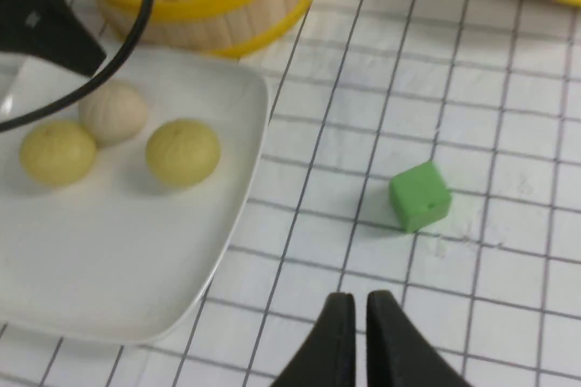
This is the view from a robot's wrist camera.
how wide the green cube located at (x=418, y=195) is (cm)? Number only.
4.2

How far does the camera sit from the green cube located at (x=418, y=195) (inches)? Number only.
13.1

